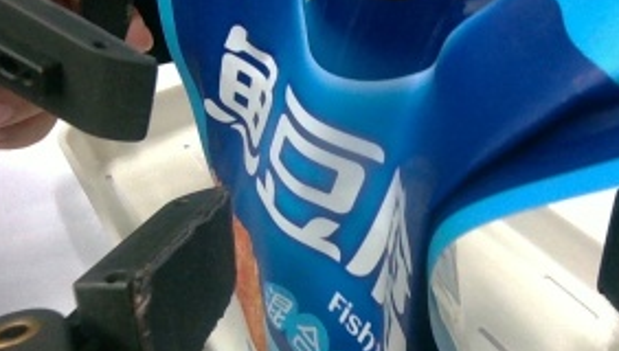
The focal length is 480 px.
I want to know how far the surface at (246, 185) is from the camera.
5.3 in

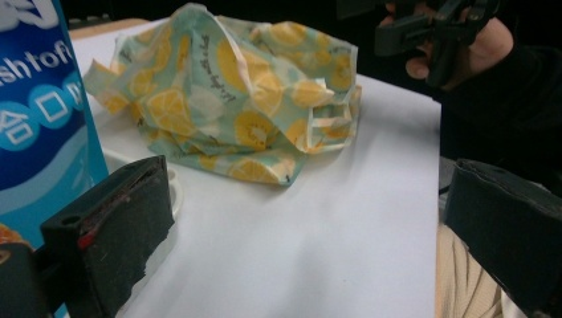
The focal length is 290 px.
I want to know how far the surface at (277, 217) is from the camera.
8.6 in

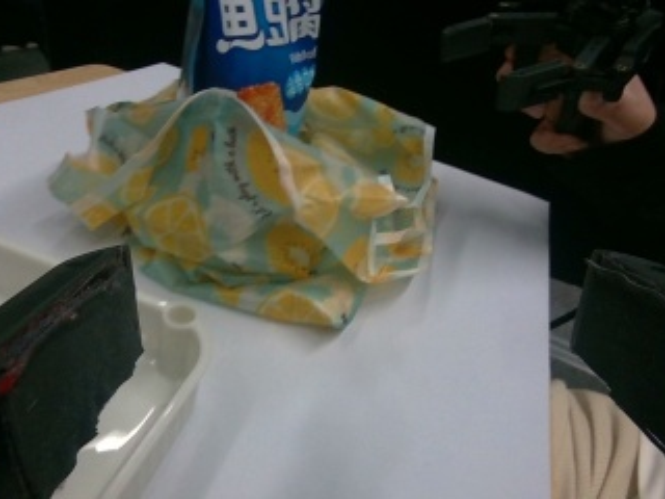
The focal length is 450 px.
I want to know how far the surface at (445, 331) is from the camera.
11.5 in

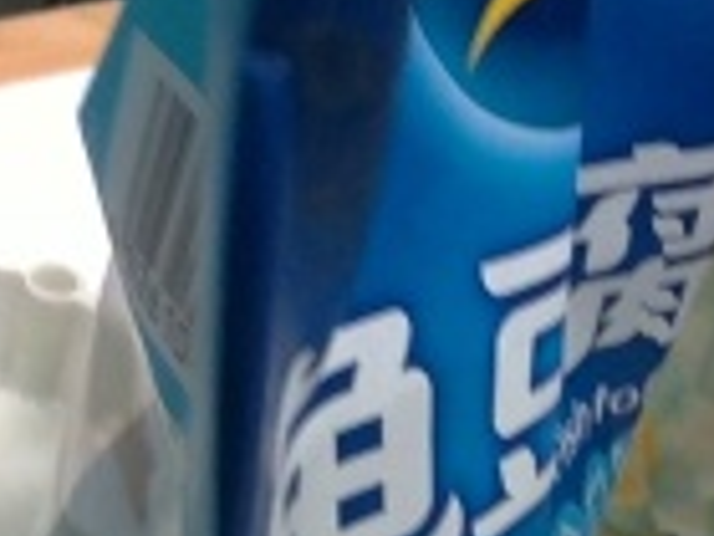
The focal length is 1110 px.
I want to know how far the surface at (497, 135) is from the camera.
4.5 in

